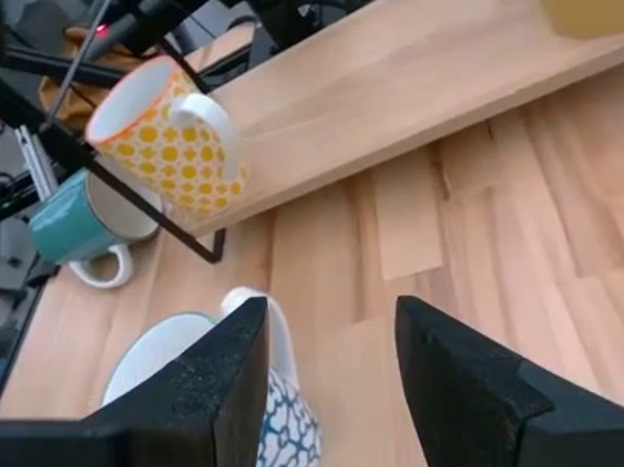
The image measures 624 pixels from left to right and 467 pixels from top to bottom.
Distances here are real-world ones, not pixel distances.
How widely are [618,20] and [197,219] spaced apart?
31.3 cm

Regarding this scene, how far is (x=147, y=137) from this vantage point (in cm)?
32.4

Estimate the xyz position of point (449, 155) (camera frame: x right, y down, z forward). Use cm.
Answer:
(10.1, -5.7, 36.9)

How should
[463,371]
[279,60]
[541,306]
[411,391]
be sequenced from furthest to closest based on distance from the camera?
[279,60] > [541,306] > [411,391] > [463,371]

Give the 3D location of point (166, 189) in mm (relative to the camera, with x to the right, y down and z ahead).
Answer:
(-107, -33, 361)

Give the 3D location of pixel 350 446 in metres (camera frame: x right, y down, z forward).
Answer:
(0.022, 0.121, 0.285)

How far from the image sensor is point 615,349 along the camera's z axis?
9.64 inches

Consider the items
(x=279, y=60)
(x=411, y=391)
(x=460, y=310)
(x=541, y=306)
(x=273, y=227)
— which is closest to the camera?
(x=411, y=391)

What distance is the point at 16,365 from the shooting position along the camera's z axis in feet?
1.696

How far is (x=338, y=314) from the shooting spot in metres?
0.341

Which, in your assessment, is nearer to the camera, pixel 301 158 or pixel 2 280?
pixel 301 158

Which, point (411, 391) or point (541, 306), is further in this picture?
point (541, 306)

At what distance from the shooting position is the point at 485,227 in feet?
1.049

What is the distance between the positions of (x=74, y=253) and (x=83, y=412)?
0.161 m

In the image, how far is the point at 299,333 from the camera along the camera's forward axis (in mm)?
349

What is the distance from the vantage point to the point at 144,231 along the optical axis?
503 millimetres

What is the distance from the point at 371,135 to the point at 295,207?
103 millimetres

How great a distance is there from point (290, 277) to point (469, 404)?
1.024ft

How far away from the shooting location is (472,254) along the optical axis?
0.314m

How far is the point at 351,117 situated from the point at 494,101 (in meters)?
0.106

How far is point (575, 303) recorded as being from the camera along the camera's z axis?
0.266m

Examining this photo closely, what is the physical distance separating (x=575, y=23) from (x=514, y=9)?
0.061 metres
